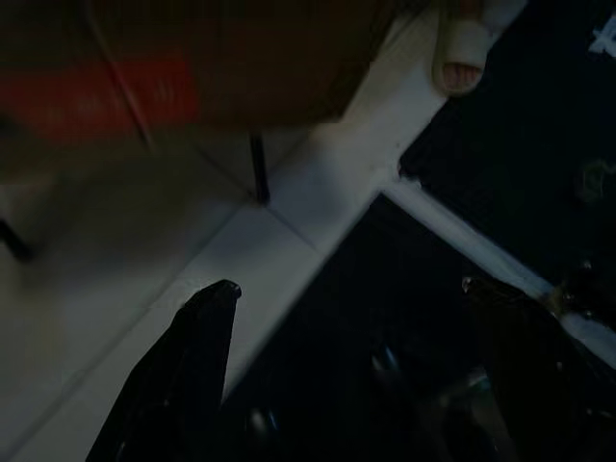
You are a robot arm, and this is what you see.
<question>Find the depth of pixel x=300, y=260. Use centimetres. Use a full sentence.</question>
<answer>The depth of pixel x=300, y=260 is 70.8 centimetres.</answer>
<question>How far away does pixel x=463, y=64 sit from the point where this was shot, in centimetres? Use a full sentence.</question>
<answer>The camera sees pixel x=463, y=64 at a depth of 82.0 centimetres.</answer>
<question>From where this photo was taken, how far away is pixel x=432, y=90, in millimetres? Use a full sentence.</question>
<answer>The depth of pixel x=432, y=90 is 846 millimetres.</answer>
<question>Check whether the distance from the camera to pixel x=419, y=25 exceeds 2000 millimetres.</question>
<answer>no</answer>
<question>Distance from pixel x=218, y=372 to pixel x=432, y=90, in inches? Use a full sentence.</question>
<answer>Pixel x=218, y=372 lies at a distance from pixel x=432, y=90 of about 34.2 inches.</answer>
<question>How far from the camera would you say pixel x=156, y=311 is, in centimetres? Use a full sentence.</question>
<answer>Pixel x=156, y=311 appears at a camera distance of 65.1 centimetres.</answer>
